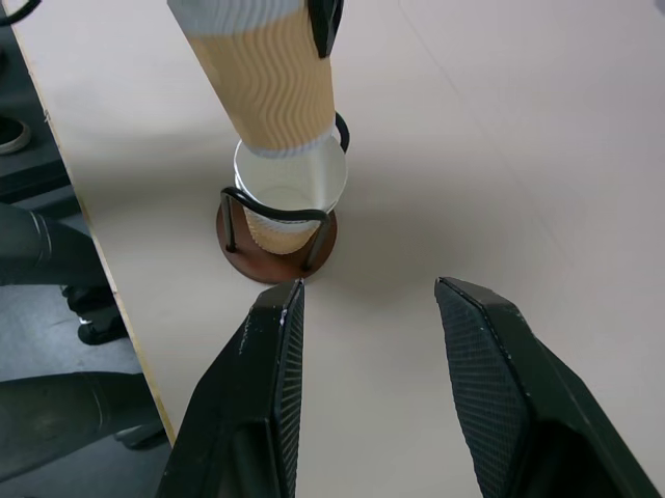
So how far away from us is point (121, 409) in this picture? 51.0 cm
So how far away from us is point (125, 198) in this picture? 34.2 cm
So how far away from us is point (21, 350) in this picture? 93.1 cm
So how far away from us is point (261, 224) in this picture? 27.9 cm
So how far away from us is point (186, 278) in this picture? 33.4 cm
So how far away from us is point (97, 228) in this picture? 32.9 cm
